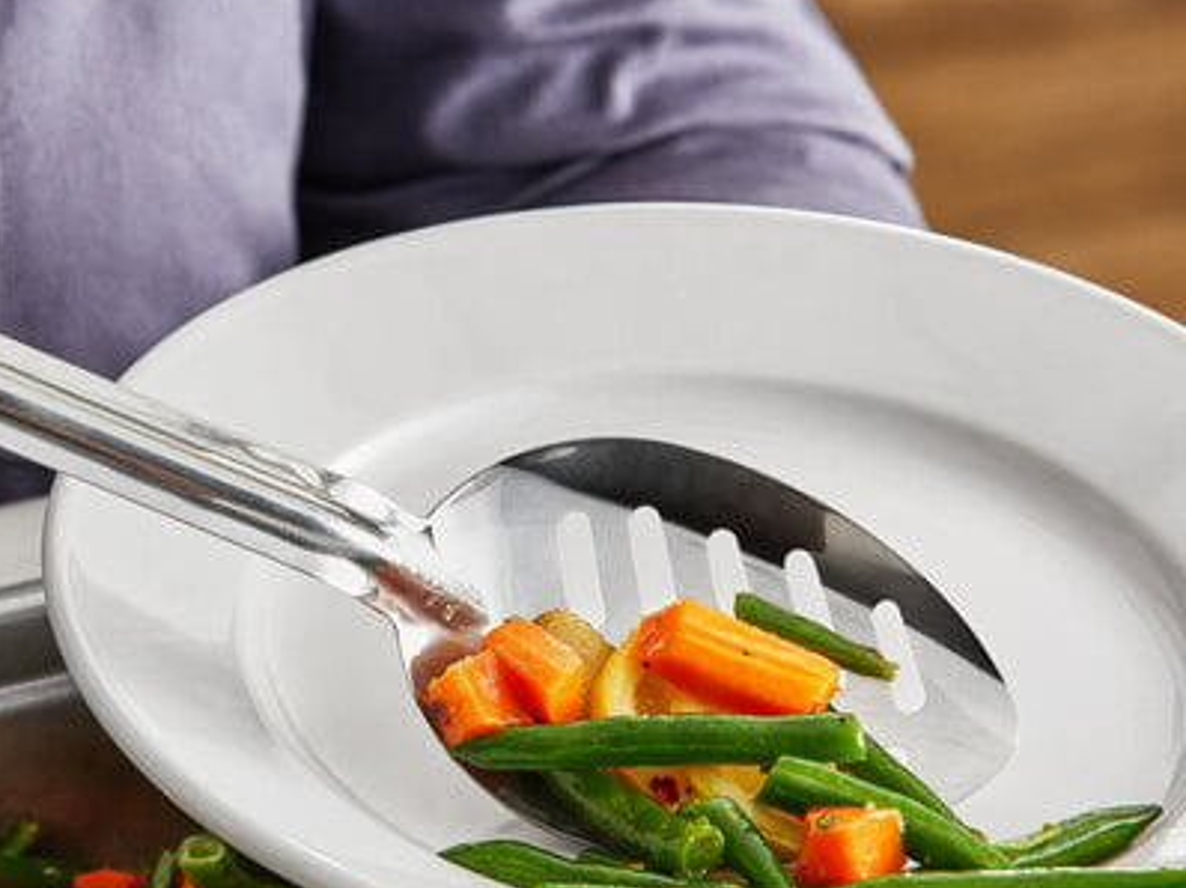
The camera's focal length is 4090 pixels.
The carrot chunk at 734,663 measures 15 millimetres across.
The estimated depth of the stainless steel spoon handle at 49,409 from the camera is 680 millimetres.
The span of the carrot chunk at 734,663 along its longest direction is 36 millimetres.
By my estimate, the slotted basting spoon at 370,537 is 709 millimetres from the camera.
The carrot chunk at 734,663 lies at a distance from the slotted basting spoon at 370,537 of about 66 millimetres.
